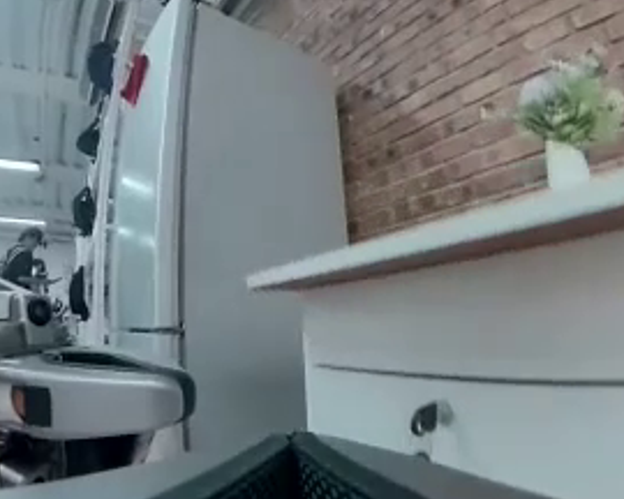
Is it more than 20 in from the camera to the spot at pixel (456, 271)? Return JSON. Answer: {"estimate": false}
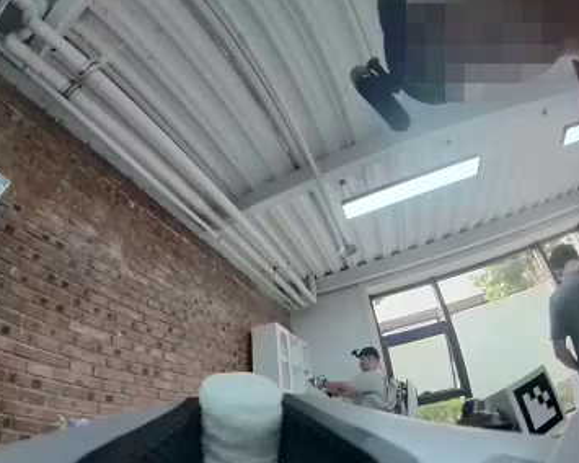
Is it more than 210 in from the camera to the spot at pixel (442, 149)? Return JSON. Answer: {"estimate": false}
